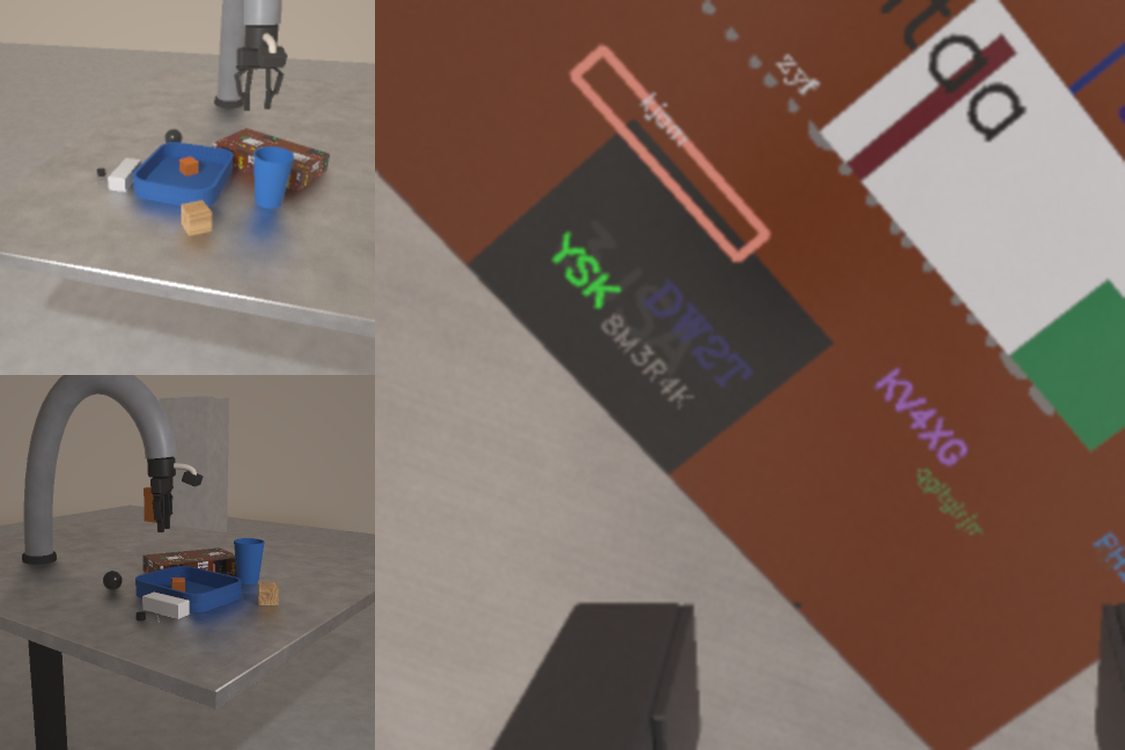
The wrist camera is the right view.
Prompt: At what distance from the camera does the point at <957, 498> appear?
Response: 19.2 centimeters

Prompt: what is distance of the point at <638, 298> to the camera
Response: 18.8 centimeters

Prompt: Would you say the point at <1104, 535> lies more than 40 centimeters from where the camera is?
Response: no

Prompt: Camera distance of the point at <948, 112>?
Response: 17.6 centimeters

